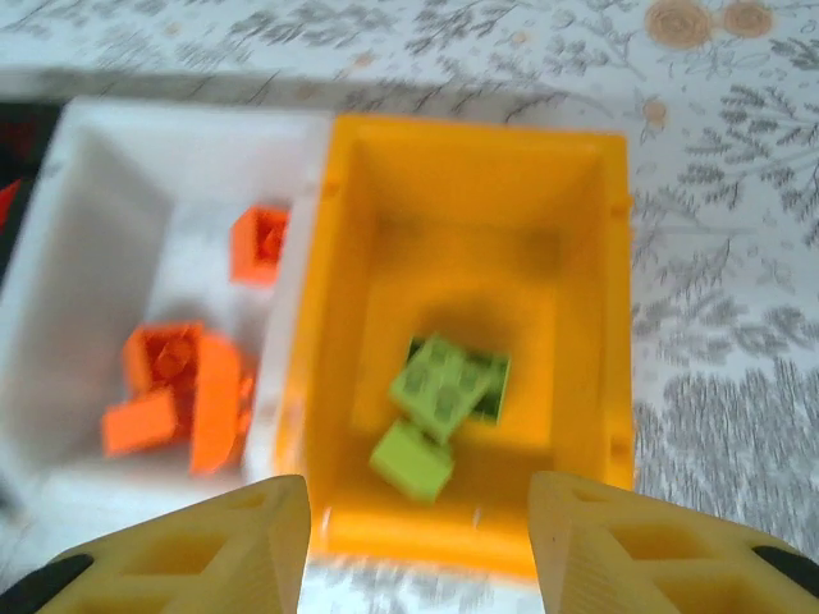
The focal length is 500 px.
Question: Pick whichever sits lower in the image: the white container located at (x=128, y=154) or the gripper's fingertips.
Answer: The gripper's fingertips

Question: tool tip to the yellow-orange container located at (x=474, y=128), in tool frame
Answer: 2.5 centimetres to the right; 5.1 centimetres up; 14.6 centimetres forward

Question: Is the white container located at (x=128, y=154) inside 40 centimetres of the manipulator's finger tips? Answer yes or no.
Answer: Yes

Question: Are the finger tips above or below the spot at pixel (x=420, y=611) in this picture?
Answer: Above

